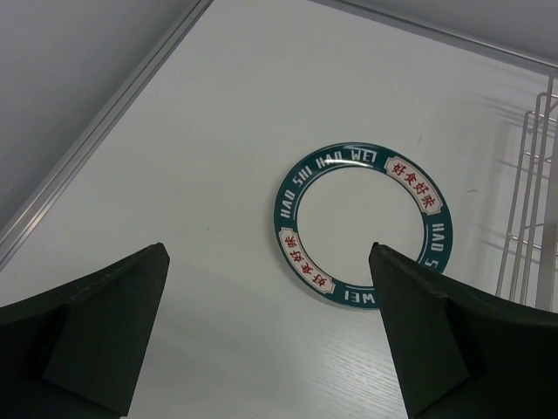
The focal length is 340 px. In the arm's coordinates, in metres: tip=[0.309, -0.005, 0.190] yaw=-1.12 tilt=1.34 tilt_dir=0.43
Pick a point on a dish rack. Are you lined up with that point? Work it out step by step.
Dish rack: pixel (535, 157)
Spot straight below the gripper: (261, 321)
Gap right in the image ≈ 0.321 m
Gap up in the image ≈ 0.182 m
Image right, in the arm's axes = (cos(yaw), sin(yaw)) = (cos(-1.12), sin(-1.12)) = (0.436, -0.900)
Image up, in the arm's axes = (-sin(yaw), cos(yaw)) = (0.900, 0.436)
Move = gap right · image right + gap up · image up = 0.321 · (0.436, -0.900) + 0.182 · (0.900, 0.436) = (0.304, -0.210) m
New position = tip + move = (0.309, -0.005) + (0.304, -0.210) = (0.613, -0.215) m
Length of the move = √(0.304² + (-0.210)²) = 0.369 m
Lined up (within 0.02 m)? 0.369 ≥ 0.02, so no
